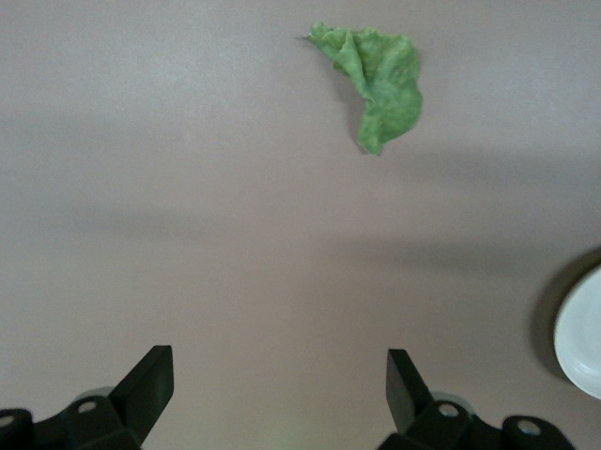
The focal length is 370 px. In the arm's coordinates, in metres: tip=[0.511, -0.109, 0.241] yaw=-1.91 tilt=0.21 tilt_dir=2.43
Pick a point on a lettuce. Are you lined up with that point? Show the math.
Lettuce: at (376, 80)
Where the gripper would land: (311, 221)
Offset right in the image ≈ 0.061 m
Offset up in the image ≈ 0.141 m
Image right, in the arm's axes = (cos(yaw), sin(yaw)) = (cos(-1.91), sin(-1.91)) = (-0.333, -0.943)
Image up, in the arm's axes = (-sin(yaw), cos(yaw)) = (0.943, -0.333)
Move = offset right × image right + offset up × image up = 0.061 × (-0.333, -0.943) + 0.141 × (0.943, -0.333) = (0.113, -0.104) m
New position = tip + move = (0.511, -0.109) + (0.113, -0.104) = (0.624, -0.213) m
Distance to move = √(0.113² + (-0.104)²) = 0.154 m
Lined up (within 0.02 m)? 0.154 ≥ 0.02, so no
